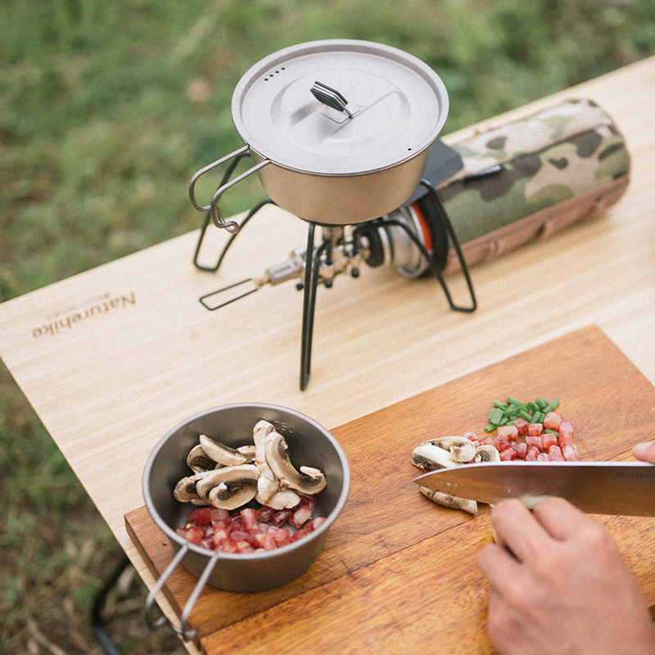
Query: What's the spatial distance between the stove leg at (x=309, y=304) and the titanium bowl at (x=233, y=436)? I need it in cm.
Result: Around 11.3cm, point to point.
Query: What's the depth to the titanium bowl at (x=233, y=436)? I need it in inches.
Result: The titanium bowl at (x=233, y=436) sits about 27.5in away.
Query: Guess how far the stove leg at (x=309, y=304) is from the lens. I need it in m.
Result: Around 0.759m.
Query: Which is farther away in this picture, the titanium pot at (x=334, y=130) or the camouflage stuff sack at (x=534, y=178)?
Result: The camouflage stuff sack.
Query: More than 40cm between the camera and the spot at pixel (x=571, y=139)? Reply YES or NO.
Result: YES
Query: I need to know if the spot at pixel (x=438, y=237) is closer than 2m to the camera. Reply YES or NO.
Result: YES
